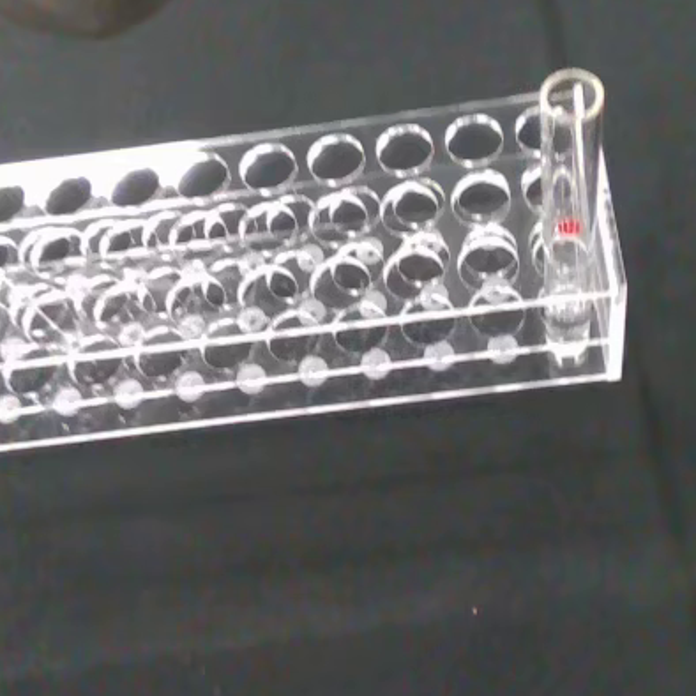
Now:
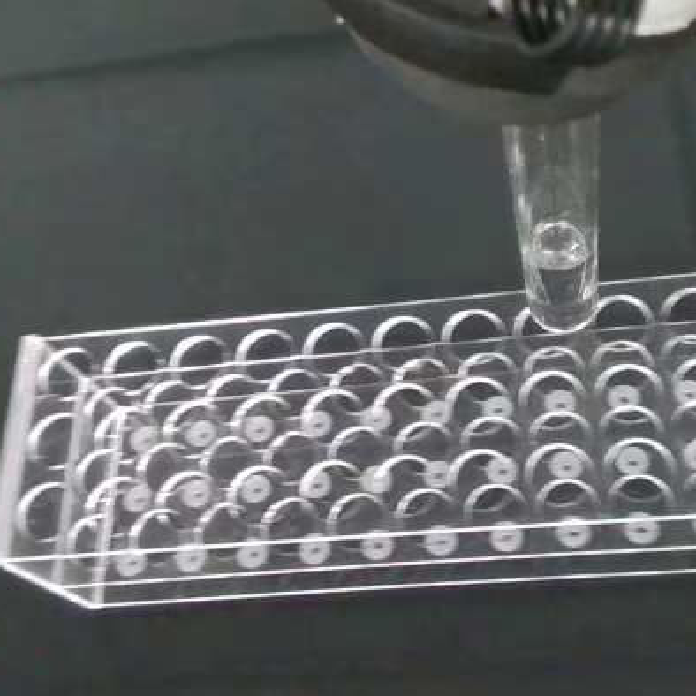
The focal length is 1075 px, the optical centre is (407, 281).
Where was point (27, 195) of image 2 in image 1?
out of view
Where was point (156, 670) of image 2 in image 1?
[38, 511]
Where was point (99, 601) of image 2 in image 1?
out of view
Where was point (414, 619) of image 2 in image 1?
[291, 445]
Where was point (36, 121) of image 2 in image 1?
out of view
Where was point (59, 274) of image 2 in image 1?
out of view
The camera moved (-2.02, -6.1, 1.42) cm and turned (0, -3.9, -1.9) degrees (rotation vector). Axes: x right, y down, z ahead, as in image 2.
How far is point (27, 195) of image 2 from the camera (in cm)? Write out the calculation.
Same point in image 1: out of view, so can't triangulate
Depth by eye: about 51.6 cm
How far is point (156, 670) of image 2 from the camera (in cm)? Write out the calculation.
Same point in image 1: (38, 511)
Lens distortion: small
Corrected for the turn = (38, 511) rotated by (0, 3.9, 1.9) degrees = (111, 495)
Shift in y = 495 - 670 = -175 px
Pixels from centre = 495 - 281 = 214 px
Depth = (focal length * move down - pixels from centre * move ahead) / shift = (1075 * (-6.1) - 214 * 1.42) / (-175) = (-6557.5 - 303.88) / (-175) = -6861.38 / (-175) = 39.2 cm
